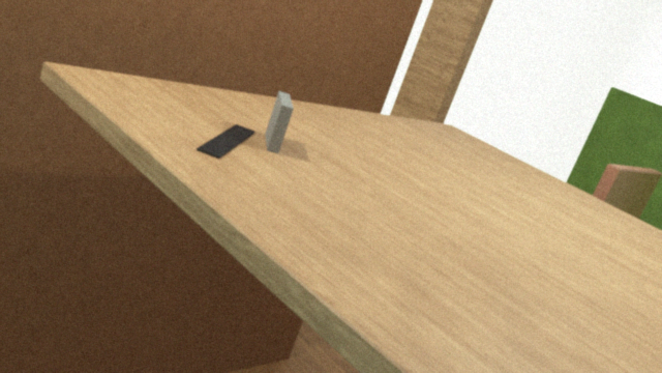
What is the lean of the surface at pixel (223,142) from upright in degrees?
90°
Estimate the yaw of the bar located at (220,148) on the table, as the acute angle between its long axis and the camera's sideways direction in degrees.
81°
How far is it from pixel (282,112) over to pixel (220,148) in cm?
10.9cm
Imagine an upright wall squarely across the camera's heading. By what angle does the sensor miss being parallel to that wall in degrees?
17°
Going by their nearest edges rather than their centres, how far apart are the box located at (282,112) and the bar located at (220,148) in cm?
1.6cm
